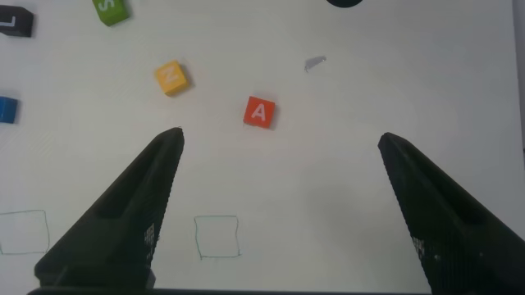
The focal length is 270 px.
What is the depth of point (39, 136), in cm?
31.5
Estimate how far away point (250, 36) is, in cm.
31.9
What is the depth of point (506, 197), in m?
0.31
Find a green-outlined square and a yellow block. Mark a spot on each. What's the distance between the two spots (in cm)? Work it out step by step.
Green-outlined square: pixel (216, 226), depth ≈ 31.0 cm
Yellow block: pixel (172, 80), depth ≈ 30.1 cm
Gap in the image plane ≈ 17.5 cm
Depth gap = 31.0 - 30.1 = 0.9 cm
Total distance = √(gap in the image plane² + depth gap²) = √(17.5² + 0.9²) = 17.5 cm
